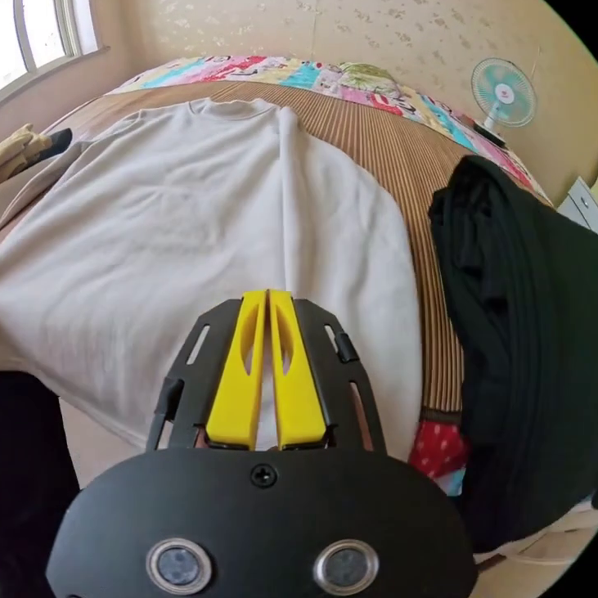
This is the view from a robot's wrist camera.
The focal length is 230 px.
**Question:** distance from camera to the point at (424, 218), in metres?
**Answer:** Roughly 0.336 m

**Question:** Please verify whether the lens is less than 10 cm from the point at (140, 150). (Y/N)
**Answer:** N

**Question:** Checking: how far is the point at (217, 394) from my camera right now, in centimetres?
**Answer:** Roughly 6.7 cm

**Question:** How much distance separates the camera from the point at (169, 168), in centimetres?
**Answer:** Roughly 26.2 cm

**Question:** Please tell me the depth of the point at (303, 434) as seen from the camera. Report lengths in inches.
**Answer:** Roughly 2.4 in

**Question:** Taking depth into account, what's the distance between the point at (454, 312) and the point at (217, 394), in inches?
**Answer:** Roughly 10.1 in

